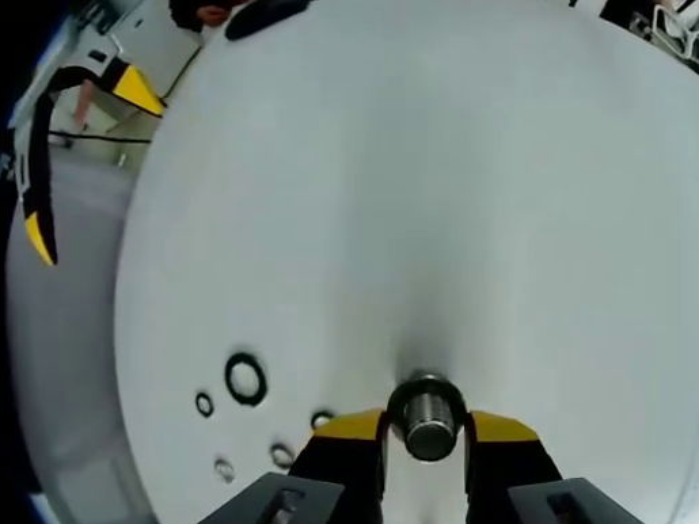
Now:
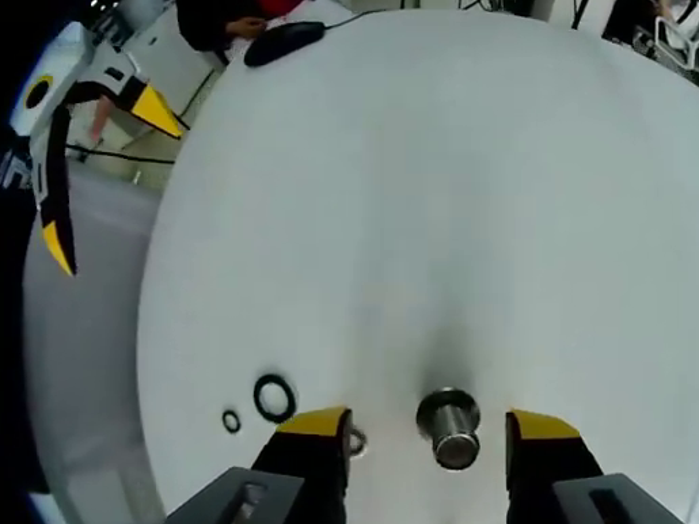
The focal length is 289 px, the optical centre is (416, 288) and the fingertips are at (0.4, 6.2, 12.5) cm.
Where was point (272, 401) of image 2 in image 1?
[243, 381]
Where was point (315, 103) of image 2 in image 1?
[296, 76]
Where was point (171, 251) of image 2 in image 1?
[147, 233]
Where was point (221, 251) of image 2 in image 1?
[196, 231]
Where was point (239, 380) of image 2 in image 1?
[211, 362]
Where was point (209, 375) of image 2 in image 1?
[182, 357]
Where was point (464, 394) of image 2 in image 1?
[442, 383]
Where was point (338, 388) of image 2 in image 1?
[311, 372]
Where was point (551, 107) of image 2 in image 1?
[541, 88]
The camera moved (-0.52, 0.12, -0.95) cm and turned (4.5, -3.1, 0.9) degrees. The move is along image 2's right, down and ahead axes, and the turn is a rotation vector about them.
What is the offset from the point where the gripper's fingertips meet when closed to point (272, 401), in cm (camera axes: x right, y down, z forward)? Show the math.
Same point in image 1: (243, 381)
Lens distortion: too large to triangulate
Depth ≈ 16.5 cm
Right of the camera ≈ -9.6 cm
Down from the camera ≈ 7.5 cm
From the fingertips = (right, down, depth) - fingertips = (-9.6, 7.5, 16.5) - (0.4, 6.2, 12.5) = (-10.0, 1.3, 4.0) cm
If I closed now, would that point be between the fingertips? no
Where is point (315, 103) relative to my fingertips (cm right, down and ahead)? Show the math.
Same point in image 1: (296, 76)
Lens distortion: too large to triangulate
Depth ≈ 21.4 cm
Right of the camera ≈ -9.2 cm
Down from the camera ≈ -16.9 cm
From the fingertips = (right, down, depth) - fingertips = (-9.2, -16.9, 21.4) - (0.4, 6.2, 12.5) = (-9.6, -23.1, 8.9) cm
If I closed now, would that point be between the fingertips? no
